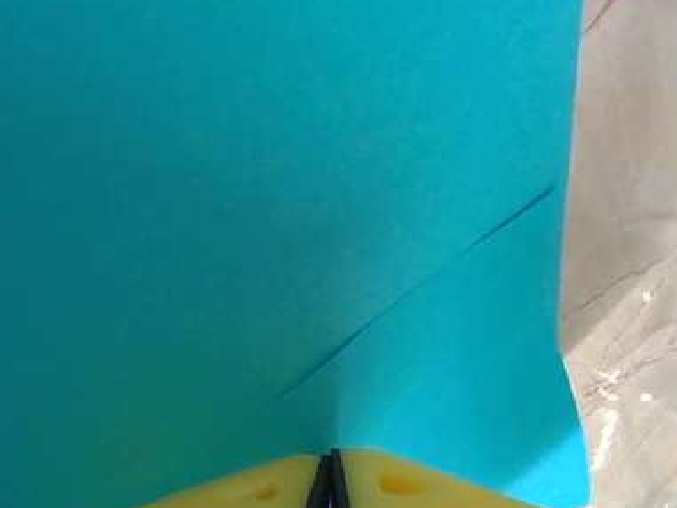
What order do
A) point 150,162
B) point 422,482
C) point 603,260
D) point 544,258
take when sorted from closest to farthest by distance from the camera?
point 150,162
point 422,482
point 544,258
point 603,260

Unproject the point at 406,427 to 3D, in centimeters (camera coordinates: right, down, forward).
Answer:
(1.0, 2.5, 10.4)

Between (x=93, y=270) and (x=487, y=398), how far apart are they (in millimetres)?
78

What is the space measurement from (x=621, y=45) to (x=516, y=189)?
30 millimetres

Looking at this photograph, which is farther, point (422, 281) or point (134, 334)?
point (422, 281)

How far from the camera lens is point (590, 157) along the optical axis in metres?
0.11

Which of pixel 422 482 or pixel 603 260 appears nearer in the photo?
pixel 422 482

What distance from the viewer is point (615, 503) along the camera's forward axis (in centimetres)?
21.3

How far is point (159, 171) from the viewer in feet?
0.19

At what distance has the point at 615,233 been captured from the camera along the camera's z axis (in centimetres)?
13.1

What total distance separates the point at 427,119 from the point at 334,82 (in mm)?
15

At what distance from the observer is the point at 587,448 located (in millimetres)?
172

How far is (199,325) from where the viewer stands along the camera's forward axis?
69 mm

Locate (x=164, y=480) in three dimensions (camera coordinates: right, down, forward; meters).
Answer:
(-0.019, 0.024, 0.075)

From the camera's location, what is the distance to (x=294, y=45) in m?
0.06

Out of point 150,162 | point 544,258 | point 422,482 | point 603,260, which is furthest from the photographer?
point 603,260

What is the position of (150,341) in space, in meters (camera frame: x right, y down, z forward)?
(-0.018, 0.008, 0.066)

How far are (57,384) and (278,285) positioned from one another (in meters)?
0.02

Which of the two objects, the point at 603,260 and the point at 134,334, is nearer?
the point at 134,334

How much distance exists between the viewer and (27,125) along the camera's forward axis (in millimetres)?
50

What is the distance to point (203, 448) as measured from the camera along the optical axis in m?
0.08

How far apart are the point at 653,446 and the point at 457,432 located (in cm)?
12.9

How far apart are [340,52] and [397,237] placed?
25mm
